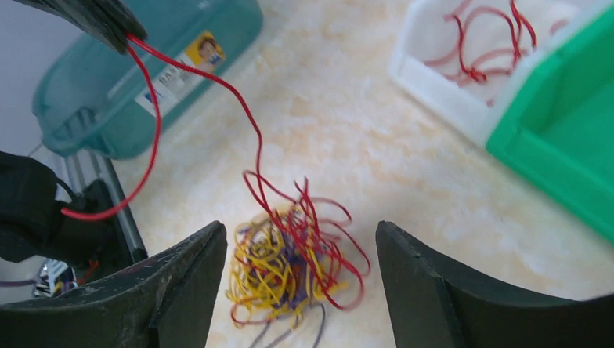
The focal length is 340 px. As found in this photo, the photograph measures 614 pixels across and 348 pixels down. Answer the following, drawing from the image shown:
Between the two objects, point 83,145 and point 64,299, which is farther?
point 83,145

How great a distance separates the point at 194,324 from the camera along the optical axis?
0.107 meters

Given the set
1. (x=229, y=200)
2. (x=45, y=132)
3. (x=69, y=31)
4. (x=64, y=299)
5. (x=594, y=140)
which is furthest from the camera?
(x=69, y=31)

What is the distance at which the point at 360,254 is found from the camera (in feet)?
0.937

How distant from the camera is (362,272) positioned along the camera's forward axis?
0.278m

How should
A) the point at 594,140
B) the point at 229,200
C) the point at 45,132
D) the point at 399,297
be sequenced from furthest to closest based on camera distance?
the point at 45,132 > the point at 229,200 > the point at 594,140 > the point at 399,297

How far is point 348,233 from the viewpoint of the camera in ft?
0.979

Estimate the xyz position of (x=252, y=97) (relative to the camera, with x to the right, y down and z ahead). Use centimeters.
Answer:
(-7.0, -9.8, 43.8)

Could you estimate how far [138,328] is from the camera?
0.072 meters

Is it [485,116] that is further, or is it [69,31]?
[69,31]

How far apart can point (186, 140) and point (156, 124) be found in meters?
0.047

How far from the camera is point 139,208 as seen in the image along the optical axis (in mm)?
429

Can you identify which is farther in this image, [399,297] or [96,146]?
[96,146]

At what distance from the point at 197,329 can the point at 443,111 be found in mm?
248

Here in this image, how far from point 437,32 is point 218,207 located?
0.282 metres

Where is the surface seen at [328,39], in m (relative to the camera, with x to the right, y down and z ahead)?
(0.027, -0.170, 0.431)

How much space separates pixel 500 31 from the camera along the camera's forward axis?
0.328 m

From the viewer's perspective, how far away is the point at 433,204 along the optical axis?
0.917 feet

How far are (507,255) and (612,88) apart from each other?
0.159 metres

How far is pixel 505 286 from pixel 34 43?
0.684 m

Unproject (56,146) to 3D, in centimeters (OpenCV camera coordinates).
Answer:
(-30.4, -3.4, 41.2)

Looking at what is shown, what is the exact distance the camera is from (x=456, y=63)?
0.331 metres

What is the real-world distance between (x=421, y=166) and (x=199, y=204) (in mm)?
246
